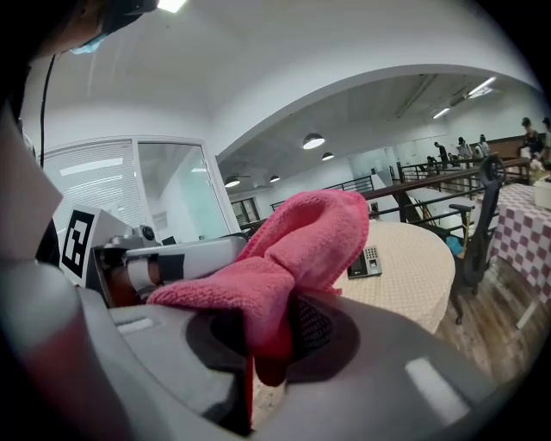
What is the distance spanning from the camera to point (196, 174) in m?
1.777

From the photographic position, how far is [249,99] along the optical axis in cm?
145.8

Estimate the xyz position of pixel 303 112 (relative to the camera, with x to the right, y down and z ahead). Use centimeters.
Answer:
(92.9, -366.9, 367.0)

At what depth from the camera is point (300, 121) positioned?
4.122 metres

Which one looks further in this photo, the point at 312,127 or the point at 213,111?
the point at 312,127

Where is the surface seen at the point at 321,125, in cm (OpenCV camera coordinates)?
(191.7, -399.0, 464.8)

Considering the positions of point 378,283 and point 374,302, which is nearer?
point 374,302

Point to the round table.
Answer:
(414, 289)

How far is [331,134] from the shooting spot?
547.1 cm

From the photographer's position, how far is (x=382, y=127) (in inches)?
178.11

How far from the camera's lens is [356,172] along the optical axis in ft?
21.313

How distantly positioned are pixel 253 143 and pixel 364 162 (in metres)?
6.087

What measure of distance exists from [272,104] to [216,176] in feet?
4.304

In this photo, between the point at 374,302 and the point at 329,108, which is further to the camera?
the point at 329,108

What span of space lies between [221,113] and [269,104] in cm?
98.4

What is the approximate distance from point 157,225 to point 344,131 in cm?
762.9

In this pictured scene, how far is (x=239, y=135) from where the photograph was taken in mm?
1650

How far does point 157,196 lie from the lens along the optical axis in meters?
1.229
